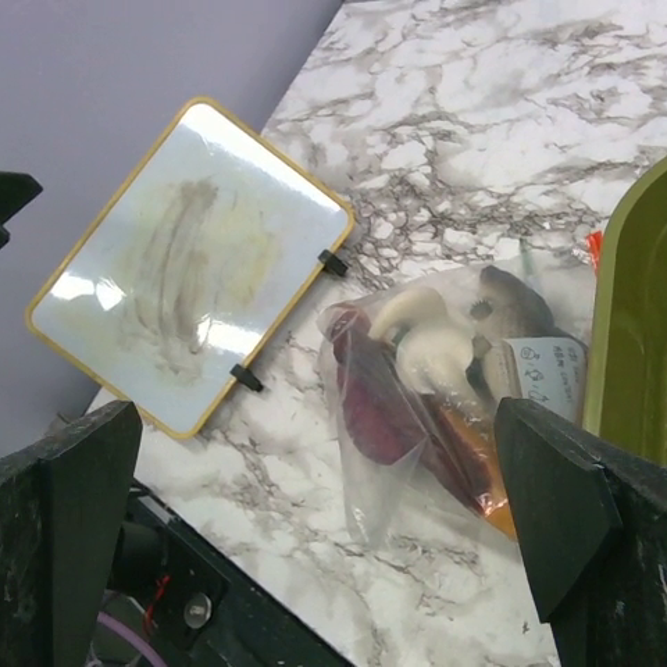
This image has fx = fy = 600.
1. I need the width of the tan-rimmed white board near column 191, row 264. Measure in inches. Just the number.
8.3
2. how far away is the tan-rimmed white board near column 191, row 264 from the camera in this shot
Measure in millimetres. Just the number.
612
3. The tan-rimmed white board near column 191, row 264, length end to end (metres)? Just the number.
0.301
